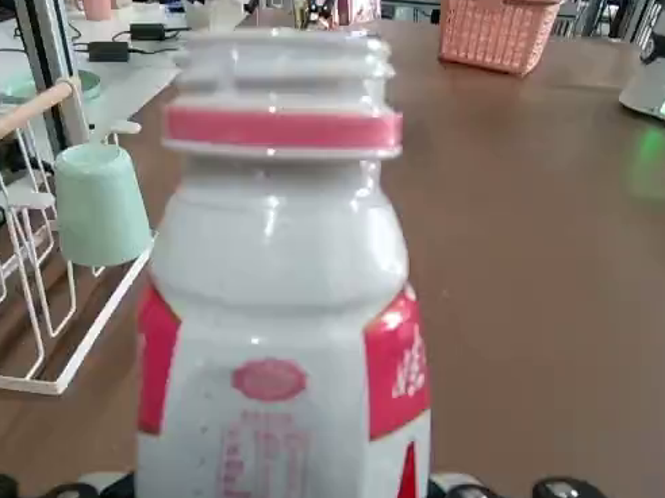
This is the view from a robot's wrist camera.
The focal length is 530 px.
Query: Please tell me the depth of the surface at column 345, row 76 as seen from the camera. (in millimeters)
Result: Approximately 78 millimeters.
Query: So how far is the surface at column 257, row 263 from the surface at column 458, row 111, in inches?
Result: I get 40.2 inches.
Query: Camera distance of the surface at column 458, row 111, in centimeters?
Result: The camera is 102.8 centimeters from the surface at column 458, row 111.
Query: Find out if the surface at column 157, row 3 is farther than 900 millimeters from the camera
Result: Yes.
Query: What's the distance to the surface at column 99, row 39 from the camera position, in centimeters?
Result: Around 131.9 centimeters.
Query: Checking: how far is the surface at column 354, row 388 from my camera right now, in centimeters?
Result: Approximately 7.9 centimeters.
